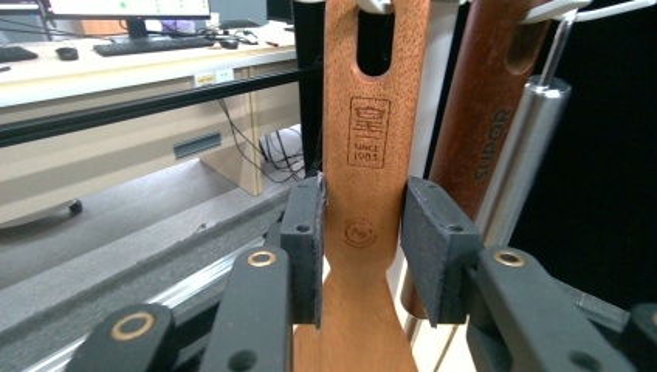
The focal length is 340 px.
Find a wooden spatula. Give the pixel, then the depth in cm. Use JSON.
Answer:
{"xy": [364, 155], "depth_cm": 9.5}

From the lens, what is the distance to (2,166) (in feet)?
3.216

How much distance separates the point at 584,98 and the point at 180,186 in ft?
5.700

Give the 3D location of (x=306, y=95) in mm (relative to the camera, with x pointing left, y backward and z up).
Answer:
(89, -1306, 353)

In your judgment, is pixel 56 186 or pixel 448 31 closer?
pixel 448 31

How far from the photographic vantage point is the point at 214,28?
1.629 m

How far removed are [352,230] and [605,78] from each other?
1.029 metres

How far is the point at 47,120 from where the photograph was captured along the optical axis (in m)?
0.747

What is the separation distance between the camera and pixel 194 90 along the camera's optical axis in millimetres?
985

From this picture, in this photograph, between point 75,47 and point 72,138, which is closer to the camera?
point 72,138

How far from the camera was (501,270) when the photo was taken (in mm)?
65

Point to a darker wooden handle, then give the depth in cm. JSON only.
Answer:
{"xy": [484, 117], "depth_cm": 9.2}

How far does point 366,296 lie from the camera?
0.114m

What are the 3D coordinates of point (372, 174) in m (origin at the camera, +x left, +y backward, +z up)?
(-0.013, -0.097, 0.003)

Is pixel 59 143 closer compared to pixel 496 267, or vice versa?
pixel 496 267

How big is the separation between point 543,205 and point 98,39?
1787mm

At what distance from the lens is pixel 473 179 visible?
10.2 cm

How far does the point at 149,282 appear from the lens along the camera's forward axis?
4.112ft

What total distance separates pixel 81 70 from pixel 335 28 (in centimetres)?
126.3
